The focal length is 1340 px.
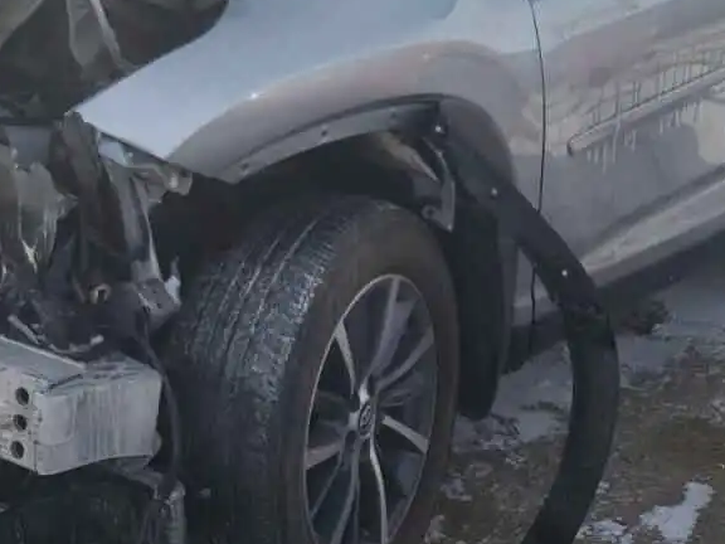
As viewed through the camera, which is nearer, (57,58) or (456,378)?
(57,58)

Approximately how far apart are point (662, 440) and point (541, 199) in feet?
3.62

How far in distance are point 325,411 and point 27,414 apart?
0.73 m

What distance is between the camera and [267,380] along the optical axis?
2.37 m

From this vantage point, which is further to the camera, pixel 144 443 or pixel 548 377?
pixel 548 377

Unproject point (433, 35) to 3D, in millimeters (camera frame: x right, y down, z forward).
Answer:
(136, -456, 2594)

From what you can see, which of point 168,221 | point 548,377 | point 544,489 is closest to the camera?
point 168,221

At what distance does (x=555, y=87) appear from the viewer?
2915 mm

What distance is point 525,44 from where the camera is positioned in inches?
111

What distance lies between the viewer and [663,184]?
135 inches

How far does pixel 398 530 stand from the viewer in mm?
2869

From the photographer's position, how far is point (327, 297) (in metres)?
2.46

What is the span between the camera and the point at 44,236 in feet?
7.12

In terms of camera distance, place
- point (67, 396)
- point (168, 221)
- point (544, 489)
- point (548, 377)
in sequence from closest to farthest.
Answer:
point (67, 396) → point (168, 221) → point (544, 489) → point (548, 377)

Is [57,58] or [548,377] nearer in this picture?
[57,58]

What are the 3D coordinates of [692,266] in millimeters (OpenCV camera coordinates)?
(905, -17, 3768)

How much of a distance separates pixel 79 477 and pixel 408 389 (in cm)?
79

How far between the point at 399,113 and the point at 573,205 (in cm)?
67

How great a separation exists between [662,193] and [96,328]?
1.72 m

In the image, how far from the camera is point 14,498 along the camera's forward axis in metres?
2.39

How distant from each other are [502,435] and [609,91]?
110 centimetres

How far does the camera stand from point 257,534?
244 centimetres

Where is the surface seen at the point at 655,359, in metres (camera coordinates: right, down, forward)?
(0.93, 0.28, 4.37)
